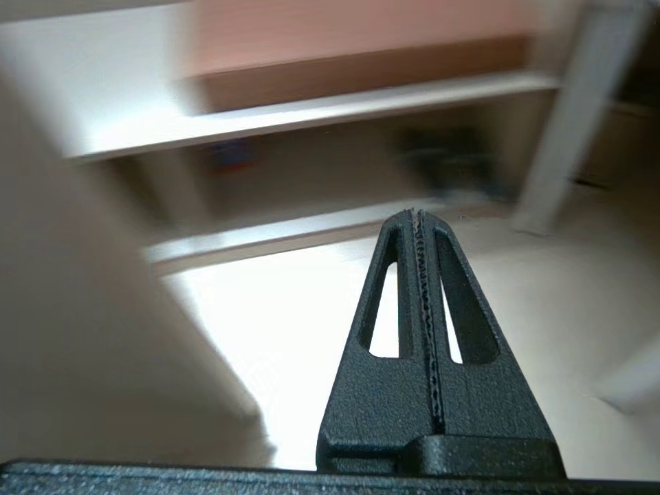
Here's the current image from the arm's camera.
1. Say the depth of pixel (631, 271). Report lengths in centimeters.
104.9 centimeters
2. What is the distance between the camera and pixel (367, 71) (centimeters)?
82.9 centimeters
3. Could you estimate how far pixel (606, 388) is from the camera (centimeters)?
91.0 centimeters
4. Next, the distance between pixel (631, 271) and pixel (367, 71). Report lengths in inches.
32.6 inches
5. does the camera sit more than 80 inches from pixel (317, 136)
no
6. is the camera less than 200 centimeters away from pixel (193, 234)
yes
